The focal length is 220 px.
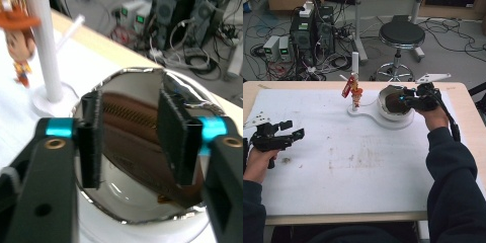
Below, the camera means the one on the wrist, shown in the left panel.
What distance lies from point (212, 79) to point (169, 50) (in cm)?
37.0

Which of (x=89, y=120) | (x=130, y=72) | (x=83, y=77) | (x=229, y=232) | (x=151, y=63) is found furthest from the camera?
(x=151, y=63)

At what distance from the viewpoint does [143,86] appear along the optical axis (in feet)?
0.623

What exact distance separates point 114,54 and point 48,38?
0.618ft

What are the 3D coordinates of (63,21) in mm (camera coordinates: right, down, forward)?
(-122, -209, 454)

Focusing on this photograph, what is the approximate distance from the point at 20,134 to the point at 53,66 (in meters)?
0.092

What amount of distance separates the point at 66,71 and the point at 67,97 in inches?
2.81

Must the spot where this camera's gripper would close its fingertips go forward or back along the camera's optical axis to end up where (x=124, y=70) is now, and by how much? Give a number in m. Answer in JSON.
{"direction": "forward", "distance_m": 0.079}

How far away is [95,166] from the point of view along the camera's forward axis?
86 millimetres

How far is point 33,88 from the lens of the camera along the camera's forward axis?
31.5cm

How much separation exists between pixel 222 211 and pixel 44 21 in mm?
210

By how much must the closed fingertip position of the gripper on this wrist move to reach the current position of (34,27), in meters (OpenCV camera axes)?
(-0.089, -0.097, 0.097)

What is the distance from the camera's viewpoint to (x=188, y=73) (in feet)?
4.851

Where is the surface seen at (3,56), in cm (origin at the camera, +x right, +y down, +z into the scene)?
(-19.6, -10.9, 35.6)

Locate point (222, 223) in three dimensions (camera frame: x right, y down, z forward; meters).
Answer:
(0.031, 0.031, 0.069)

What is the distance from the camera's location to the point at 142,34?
162.2 centimetres

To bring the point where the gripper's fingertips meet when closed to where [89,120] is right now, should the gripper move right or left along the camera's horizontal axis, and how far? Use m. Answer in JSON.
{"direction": "left", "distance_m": 0.017}

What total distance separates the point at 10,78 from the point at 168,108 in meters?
0.297

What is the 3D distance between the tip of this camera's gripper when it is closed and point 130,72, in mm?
92

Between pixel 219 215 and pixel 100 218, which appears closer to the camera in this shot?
pixel 219 215

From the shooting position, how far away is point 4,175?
0.068 metres

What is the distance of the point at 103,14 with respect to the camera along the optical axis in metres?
1.952

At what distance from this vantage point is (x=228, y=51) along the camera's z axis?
5.513 feet

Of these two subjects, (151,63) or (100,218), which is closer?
(100,218)

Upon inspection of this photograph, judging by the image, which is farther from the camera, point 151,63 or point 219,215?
point 151,63

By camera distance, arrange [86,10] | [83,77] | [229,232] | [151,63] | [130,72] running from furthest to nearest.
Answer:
[86,10], [151,63], [83,77], [130,72], [229,232]

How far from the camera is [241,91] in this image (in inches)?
54.73
